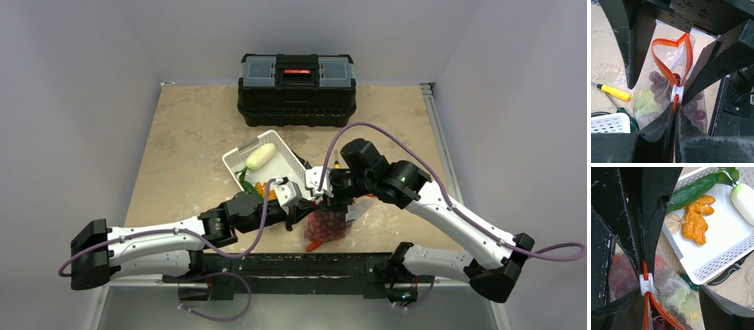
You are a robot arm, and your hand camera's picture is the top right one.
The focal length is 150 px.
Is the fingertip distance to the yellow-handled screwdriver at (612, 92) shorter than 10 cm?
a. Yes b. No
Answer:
b.
